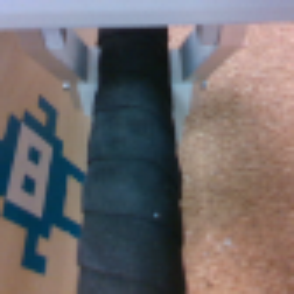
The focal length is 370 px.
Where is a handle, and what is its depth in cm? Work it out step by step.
Position in the image: (131, 176)
Edge pixels: (89, 161), (176, 161)
Apparent span = 176 - 89 = 87 px
Physical span ~ 2.8 cm
Distance = focal length * physical span / apparent span = 370 * 2.8 / 87 = 11.9 cm
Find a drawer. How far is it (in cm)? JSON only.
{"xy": [36, 106], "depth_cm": 15.2}
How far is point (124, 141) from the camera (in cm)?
11.6
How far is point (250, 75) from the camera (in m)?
0.30
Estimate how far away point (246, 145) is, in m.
0.27
